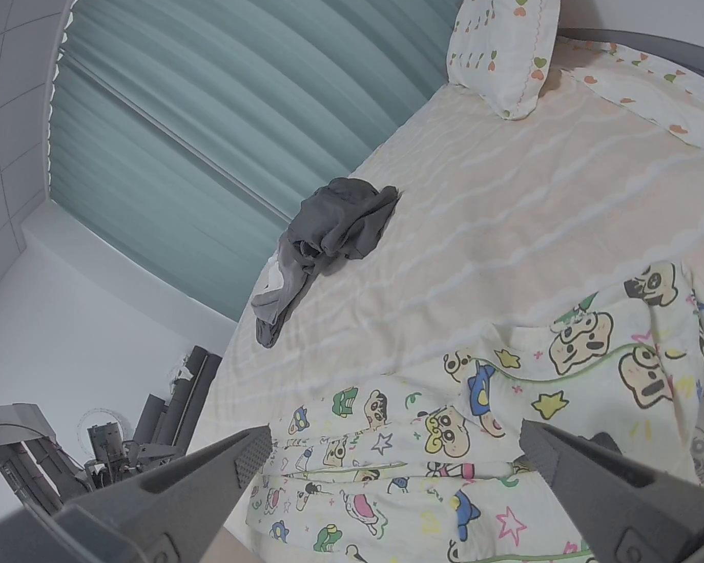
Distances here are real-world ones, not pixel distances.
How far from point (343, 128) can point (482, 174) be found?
4.087ft

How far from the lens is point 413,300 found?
0.34 meters

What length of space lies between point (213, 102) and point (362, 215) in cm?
148.2

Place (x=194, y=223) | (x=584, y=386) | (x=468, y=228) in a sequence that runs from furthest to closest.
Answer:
1. (x=194, y=223)
2. (x=468, y=228)
3. (x=584, y=386)

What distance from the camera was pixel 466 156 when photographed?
44.0cm

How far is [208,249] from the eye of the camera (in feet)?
7.11

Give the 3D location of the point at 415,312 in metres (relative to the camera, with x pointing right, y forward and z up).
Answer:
(0.079, 0.323, -0.038)

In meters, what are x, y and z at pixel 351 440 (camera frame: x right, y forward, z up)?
(-0.005, 0.265, -0.175)

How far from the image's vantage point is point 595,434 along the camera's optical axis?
0.268 ft

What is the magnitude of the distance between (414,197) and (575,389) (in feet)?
1.54

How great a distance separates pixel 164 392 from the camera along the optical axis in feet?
7.39

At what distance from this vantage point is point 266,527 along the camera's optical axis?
0.30 m

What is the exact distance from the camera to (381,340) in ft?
1.13

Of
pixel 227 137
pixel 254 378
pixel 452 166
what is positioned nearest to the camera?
pixel 452 166

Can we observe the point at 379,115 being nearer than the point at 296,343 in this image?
No

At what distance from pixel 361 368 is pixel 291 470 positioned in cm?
17.4

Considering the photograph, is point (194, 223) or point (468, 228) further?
point (194, 223)

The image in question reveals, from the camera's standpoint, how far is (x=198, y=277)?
244.1cm

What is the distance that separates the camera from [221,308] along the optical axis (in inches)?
108.13

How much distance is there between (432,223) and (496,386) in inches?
11.88

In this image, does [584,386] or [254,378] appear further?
[254,378]

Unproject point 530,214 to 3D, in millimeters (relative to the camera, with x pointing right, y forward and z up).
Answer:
(200, 257, 79)

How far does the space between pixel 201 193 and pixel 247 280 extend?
0.88m
